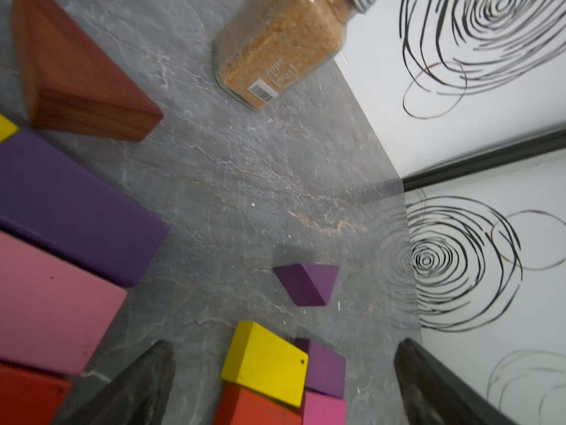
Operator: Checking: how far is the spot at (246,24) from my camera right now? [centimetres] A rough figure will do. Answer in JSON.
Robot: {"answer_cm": 16}
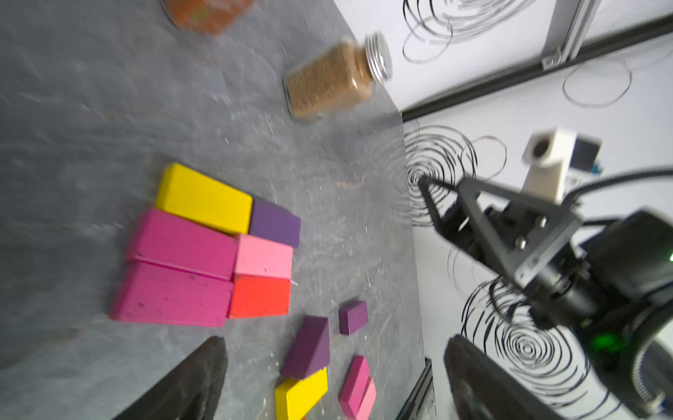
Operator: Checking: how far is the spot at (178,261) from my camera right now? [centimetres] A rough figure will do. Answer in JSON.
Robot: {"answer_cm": 14}
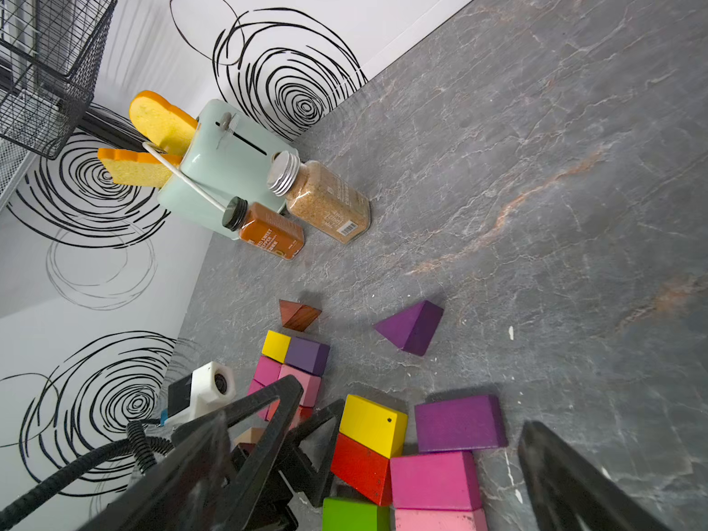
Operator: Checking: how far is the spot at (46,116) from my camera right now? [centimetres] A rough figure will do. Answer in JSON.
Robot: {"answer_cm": 64}
